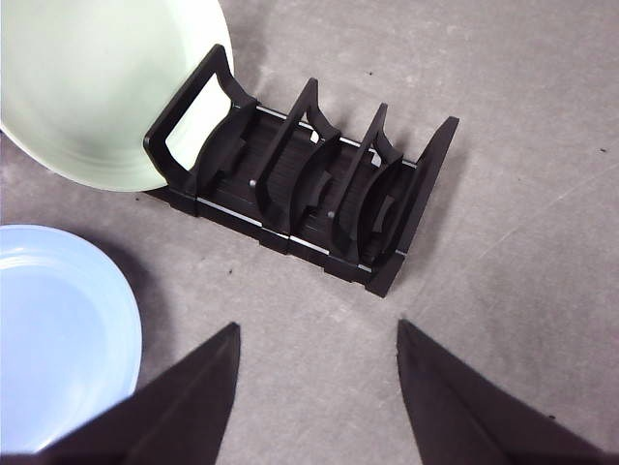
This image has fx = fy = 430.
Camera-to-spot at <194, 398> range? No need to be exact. roughly 0.09 meters
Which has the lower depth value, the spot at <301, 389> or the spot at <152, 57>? the spot at <301, 389>
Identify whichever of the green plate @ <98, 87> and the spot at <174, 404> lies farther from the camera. the green plate @ <98, 87>
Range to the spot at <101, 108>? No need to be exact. roughly 0.32 meters
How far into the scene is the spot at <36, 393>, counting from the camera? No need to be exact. roughly 0.29 meters
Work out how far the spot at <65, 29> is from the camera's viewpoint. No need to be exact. roughly 0.30 meters
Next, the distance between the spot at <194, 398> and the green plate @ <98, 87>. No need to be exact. roughly 0.30 meters
